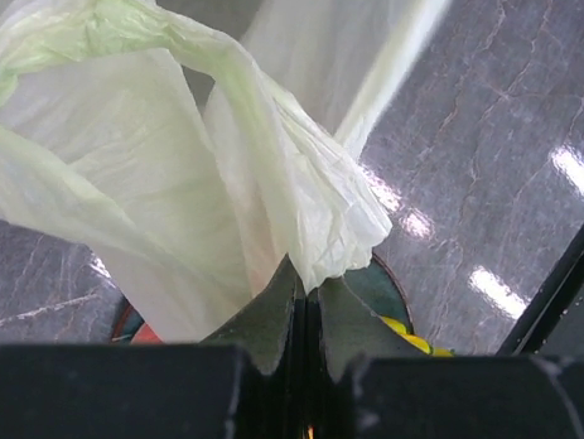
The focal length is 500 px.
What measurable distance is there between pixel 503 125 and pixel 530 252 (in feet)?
0.367

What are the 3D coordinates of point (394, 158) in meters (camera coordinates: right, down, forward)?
(0.076, -0.046, 0.363)

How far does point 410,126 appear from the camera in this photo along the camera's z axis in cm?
36.3

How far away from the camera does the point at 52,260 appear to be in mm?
311

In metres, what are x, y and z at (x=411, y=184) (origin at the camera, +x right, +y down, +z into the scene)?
(0.091, -0.026, 0.370)

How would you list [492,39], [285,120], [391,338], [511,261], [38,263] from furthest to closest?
1. [511,261]
2. [492,39]
3. [38,263]
4. [285,120]
5. [391,338]

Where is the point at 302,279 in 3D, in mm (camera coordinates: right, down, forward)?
(2, 14, 118)

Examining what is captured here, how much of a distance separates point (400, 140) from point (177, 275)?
0.808 ft

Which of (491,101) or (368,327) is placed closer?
(368,327)

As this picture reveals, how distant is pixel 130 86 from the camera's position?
0.149 meters

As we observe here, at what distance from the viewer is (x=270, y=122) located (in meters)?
0.115

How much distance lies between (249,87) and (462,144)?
0.978 feet

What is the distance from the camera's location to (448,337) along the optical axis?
0.401 meters

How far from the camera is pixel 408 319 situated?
356 millimetres

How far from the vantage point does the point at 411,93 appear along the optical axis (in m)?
0.359

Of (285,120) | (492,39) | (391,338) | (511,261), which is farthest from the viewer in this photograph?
(511,261)

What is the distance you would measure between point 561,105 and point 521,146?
53 millimetres

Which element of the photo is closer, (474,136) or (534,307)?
(474,136)

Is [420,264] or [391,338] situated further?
[420,264]

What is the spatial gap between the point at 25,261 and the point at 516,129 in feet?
1.202

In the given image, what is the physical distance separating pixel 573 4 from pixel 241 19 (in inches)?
11.01

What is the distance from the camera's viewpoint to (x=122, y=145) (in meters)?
0.150

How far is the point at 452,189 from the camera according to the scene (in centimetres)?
38.0
